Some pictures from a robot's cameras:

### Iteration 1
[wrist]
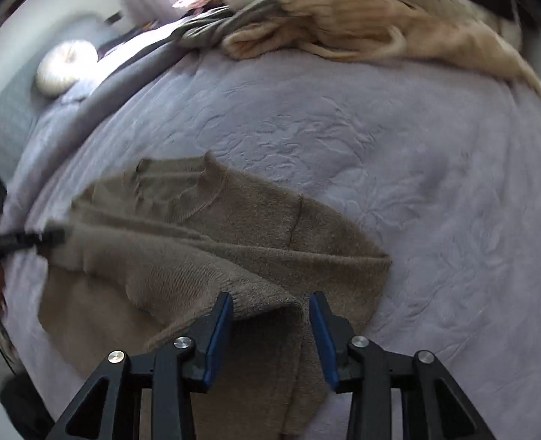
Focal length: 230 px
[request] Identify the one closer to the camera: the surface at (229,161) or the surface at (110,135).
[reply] The surface at (229,161)
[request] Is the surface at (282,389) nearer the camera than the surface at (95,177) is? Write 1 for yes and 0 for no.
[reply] 1
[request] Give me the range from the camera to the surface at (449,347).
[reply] About 120 millimeters
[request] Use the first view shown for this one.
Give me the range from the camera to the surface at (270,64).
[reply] About 309 millimeters
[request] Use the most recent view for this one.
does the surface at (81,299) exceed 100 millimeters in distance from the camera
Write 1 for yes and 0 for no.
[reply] 1

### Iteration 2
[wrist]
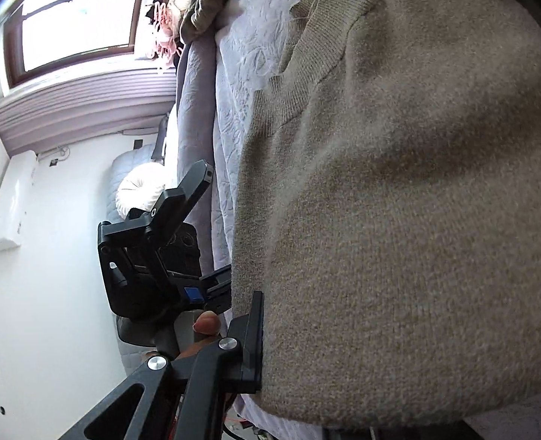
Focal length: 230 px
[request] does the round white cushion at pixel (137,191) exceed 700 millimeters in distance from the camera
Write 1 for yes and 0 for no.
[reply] 1
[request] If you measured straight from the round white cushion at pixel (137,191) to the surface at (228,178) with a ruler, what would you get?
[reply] About 1056 millimeters
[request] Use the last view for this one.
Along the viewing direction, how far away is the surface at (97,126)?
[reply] About 1587 millimeters
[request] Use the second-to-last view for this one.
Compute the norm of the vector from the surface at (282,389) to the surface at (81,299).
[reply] About 246 millimeters
